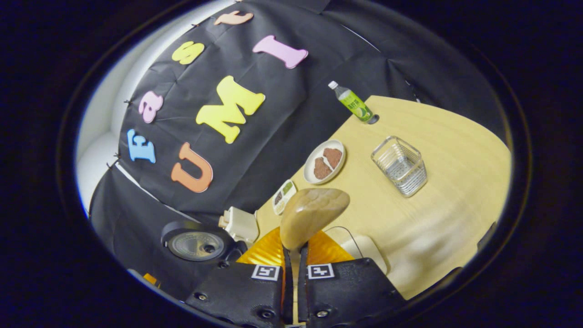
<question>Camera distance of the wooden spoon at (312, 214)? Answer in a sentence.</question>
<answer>It's 0.072m away.</answer>
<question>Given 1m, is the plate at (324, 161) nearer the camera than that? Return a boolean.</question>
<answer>True</answer>
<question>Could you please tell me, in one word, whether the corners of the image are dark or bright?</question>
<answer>Dark</answer>
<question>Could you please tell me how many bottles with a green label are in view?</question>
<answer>There is one bottle with a green label.</answer>
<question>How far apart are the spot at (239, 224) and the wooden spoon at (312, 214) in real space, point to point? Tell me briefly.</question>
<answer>About 0.635m.</answer>
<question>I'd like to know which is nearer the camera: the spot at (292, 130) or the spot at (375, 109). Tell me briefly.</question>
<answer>Closer: the spot at (375, 109)</answer>
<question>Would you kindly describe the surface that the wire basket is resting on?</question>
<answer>The basket is resting on a light-coloured, wooden-looking table.</answer>
